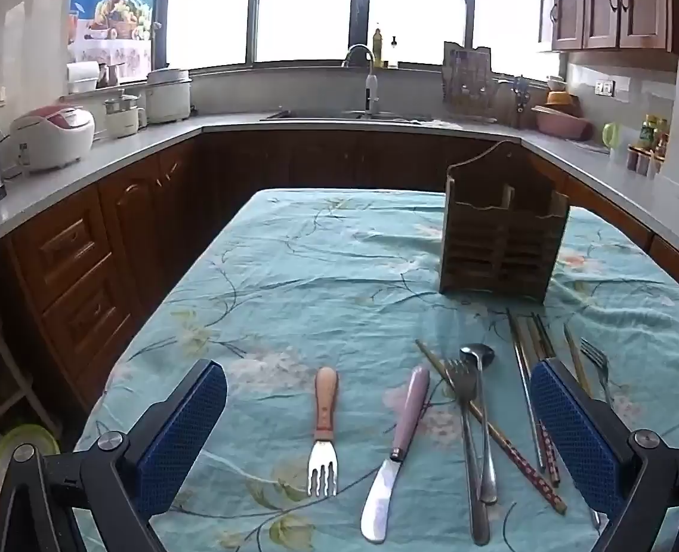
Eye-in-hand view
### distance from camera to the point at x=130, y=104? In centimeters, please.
148 cm

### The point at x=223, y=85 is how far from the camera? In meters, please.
2.05 m

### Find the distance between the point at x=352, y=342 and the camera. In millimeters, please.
394 mm

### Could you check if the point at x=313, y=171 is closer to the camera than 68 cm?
no

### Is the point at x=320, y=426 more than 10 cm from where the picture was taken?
yes

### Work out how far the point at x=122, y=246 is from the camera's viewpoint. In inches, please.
46 in

